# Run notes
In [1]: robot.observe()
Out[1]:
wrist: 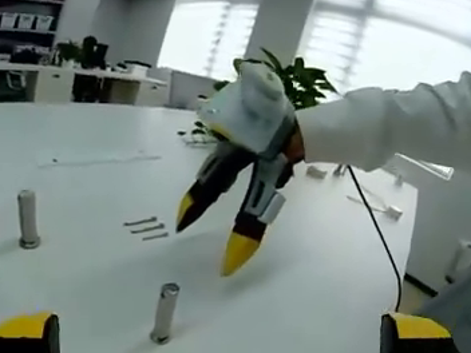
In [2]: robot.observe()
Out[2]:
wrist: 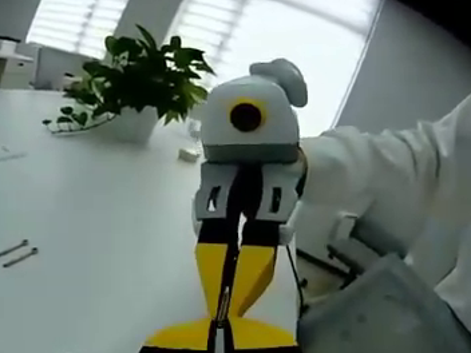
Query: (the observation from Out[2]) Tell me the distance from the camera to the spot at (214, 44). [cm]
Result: It's 248.6 centimeters away.
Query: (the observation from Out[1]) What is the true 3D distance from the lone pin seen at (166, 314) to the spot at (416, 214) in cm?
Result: Around 242.9 centimeters, point to point.
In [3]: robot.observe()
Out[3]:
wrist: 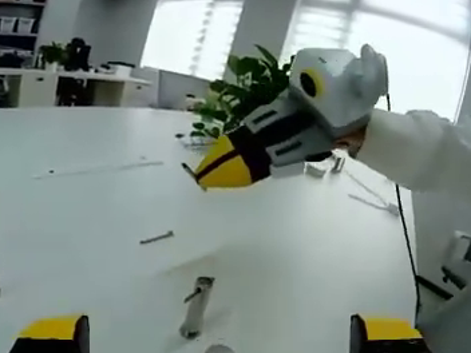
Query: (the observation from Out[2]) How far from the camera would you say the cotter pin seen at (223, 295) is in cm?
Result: It's roughly 14.6 centimeters from the lens.
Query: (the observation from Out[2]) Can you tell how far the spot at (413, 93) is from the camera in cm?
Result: Depth: 215.8 centimeters.
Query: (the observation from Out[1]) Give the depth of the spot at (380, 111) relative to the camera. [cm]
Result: Depth: 26.3 centimeters.
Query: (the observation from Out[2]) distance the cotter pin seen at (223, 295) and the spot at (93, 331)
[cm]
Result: Roughly 15.9 centimeters.
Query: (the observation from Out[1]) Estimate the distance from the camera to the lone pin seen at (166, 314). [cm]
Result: It's roughly 19.5 centimeters from the lens.
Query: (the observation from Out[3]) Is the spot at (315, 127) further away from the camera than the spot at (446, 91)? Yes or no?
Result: No
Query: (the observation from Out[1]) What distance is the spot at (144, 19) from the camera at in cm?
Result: The camera is 461.9 centimeters from the spot at (144, 19).
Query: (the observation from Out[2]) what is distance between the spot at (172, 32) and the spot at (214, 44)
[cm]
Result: Close to 47.6 centimeters.
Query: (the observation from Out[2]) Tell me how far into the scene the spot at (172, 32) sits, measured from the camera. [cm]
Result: The camera is 252.6 centimeters from the spot at (172, 32).
